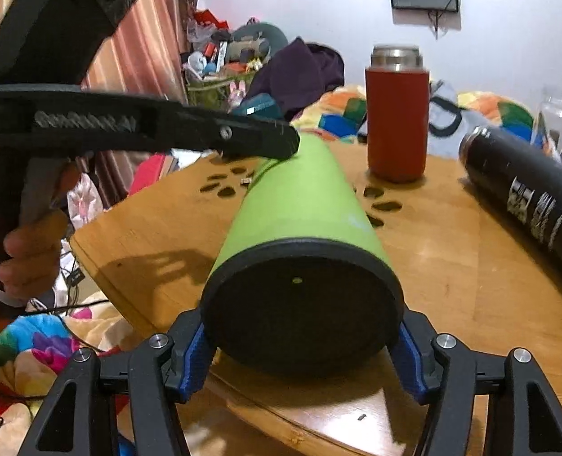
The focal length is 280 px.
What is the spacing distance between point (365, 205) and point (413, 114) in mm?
92

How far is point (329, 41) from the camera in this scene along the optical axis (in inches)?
60.03

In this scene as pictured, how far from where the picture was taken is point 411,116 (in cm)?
20.6

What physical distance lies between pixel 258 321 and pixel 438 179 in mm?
243

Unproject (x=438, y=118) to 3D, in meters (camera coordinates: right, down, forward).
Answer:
(0.308, -0.214, 0.452)

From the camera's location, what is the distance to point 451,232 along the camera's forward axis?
173 millimetres

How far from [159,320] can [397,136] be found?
232 millimetres

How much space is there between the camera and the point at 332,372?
9.9 cm

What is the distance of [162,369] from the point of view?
0.224 feet

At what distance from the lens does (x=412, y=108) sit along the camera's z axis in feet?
0.66

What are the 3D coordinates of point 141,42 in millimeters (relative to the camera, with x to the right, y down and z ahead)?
(-953, -1213, 1370)

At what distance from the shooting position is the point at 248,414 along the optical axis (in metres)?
0.10

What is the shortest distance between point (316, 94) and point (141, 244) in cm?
86.3

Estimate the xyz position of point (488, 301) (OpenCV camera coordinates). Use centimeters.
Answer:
(11.5, 4.3, 12.0)

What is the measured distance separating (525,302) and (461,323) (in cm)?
5.1

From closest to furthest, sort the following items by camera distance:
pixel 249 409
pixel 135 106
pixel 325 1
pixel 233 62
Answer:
pixel 135 106 → pixel 249 409 → pixel 325 1 → pixel 233 62

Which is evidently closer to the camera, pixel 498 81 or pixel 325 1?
pixel 498 81

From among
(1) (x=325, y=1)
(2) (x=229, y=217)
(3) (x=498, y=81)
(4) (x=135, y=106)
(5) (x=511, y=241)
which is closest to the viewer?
(4) (x=135, y=106)

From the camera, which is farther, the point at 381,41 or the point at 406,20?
the point at 381,41

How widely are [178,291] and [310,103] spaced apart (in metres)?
0.87

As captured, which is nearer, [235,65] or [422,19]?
[422,19]

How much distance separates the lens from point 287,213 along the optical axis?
0.08 m

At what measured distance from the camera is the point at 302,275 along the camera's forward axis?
0.07 m
